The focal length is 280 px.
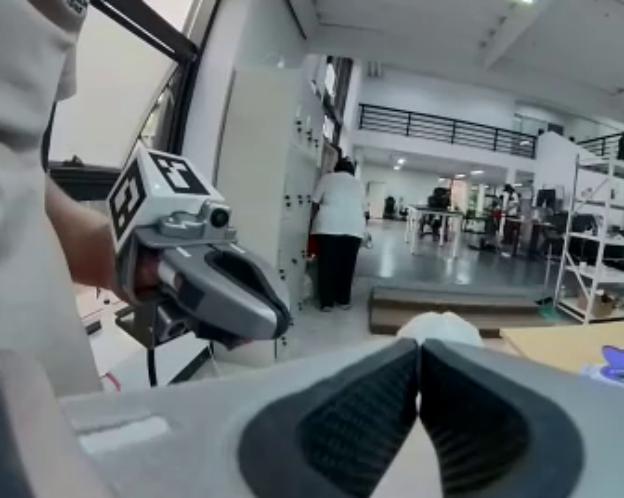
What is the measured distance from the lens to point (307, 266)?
327.0 cm

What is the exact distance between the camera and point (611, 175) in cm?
161.2

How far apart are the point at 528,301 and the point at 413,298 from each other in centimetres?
139.1

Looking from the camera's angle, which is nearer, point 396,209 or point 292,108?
point 292,108

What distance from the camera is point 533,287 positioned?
2.763m

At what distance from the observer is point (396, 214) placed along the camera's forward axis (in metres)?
5.232

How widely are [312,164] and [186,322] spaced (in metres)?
2.210

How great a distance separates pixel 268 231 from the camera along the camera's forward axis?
5.750 ft

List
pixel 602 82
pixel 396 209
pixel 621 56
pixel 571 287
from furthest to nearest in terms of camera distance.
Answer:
pixel 396 209, pixel 571 287, pixel 602 82, pixel 621 56

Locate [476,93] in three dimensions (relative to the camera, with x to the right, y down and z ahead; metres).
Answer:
(2.921, -2.922, 4.063)

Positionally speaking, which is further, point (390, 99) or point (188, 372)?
point (390, 99)

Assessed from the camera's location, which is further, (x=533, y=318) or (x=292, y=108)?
(x=533, y=318)

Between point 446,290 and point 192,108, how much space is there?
9.531ft

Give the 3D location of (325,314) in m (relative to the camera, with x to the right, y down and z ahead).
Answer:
(0.119, 0.643, 2.815)

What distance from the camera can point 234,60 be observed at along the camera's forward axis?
161.2cm

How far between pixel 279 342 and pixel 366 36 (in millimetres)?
3003

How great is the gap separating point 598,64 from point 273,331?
3641mm

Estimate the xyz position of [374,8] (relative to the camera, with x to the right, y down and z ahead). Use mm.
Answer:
(408, -2249, 2031)

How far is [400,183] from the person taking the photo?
199.70 inches

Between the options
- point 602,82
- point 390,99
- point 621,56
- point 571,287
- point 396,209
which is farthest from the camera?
point 396,209

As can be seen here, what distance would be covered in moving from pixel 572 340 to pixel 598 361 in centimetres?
15.5

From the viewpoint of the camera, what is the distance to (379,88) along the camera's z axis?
452.6 cm

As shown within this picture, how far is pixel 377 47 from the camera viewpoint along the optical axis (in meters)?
2.467
